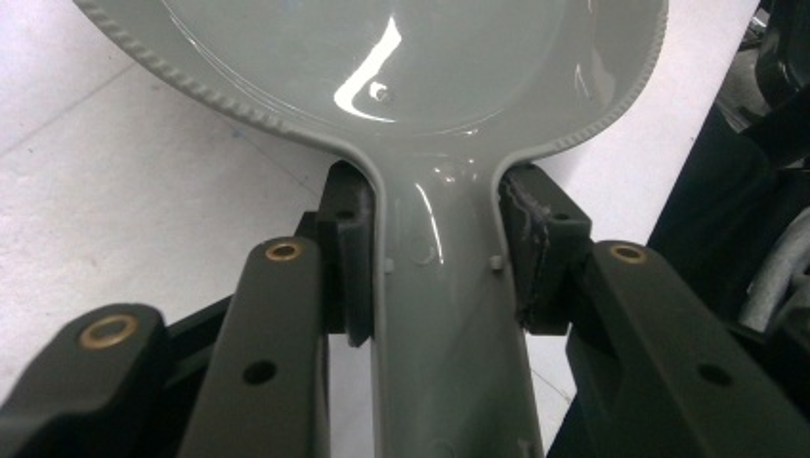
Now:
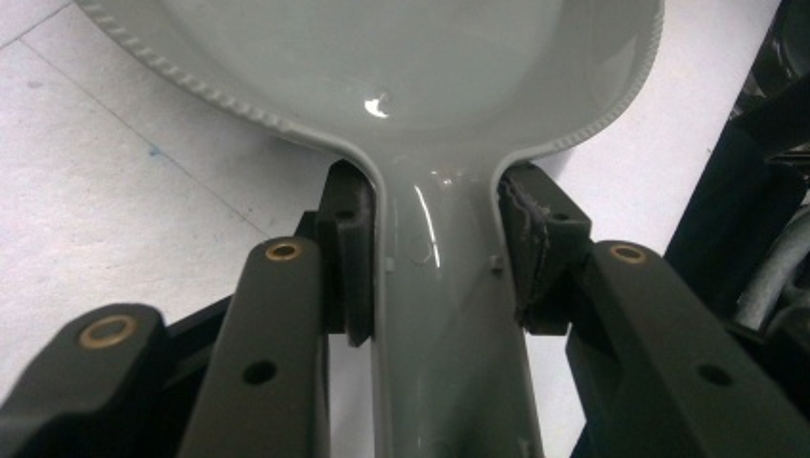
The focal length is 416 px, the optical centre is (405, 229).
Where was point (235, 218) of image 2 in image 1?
[295, 186]
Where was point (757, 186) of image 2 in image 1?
[763, 188]
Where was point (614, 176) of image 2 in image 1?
[607, 160]
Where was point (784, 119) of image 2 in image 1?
[789, 129]
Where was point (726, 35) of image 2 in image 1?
[706, 45]
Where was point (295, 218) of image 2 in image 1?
hidden
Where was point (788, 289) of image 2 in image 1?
[795, 277]
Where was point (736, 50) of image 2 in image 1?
[716, 57]
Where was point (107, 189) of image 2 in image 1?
[201, 163]
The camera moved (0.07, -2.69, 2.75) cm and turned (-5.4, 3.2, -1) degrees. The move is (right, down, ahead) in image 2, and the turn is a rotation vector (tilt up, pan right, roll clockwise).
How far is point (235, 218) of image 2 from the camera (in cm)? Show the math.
In image 1: (295, 186)
Lens distortion: small
Corrected for the turn = (295, 186) rotated by (5.4, -3.2, 1) degrees = (269, 143)
Shift in y = 143 - 218 = -75 px
Pixels from centre = 143 - 229 = -86 px
Depth = (focal length × move down - pixels from centre × move ahead) / shift = (416 × (-2.69) - (-86) × 2.75) / (-75) = (-1119.04 - (-236.5)) / (-75) = -882.54 / (-75) = 11.8 cm
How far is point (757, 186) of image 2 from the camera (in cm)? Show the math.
In image 1: (763, 188)
Lens distortion: small
Corrected for the turn = (763, 188) rotated by (5.4, -3.2, 1) degrees = (730, 157)
Shift in y = 157 - 186 = -29 px
Pixels from centre = 157 - 229 = -72 px
Depth = (focal length × move down - pixels from centre × move ahead) / shift = (416 × (-2.69) - (-72) × 2.75) / (-29) = (-1119.04 - (-198)) / (-29) = -921.04 / (-29) = 31.8 cm
